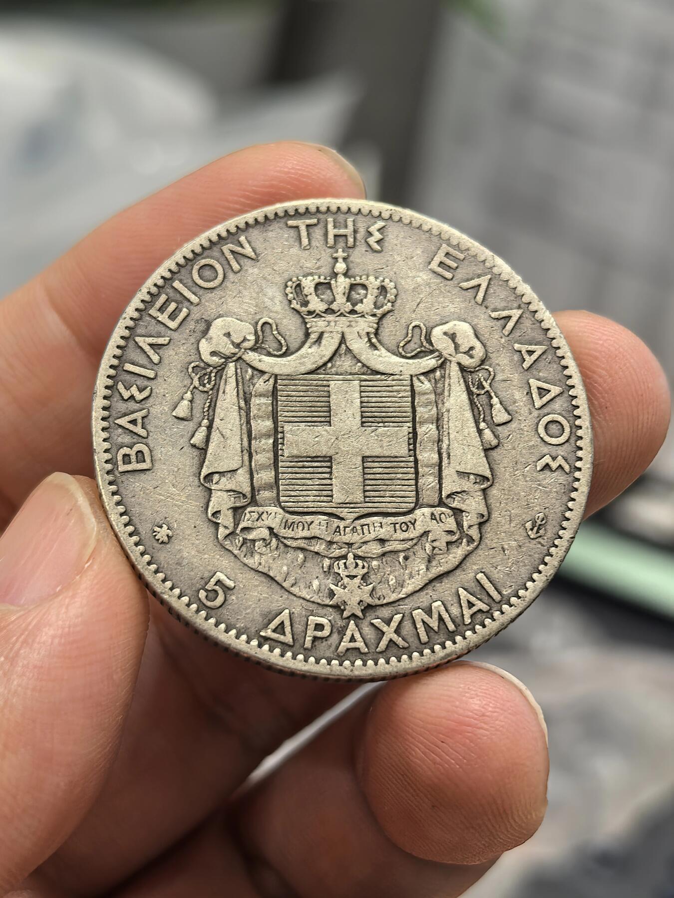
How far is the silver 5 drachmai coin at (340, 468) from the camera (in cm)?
10.4
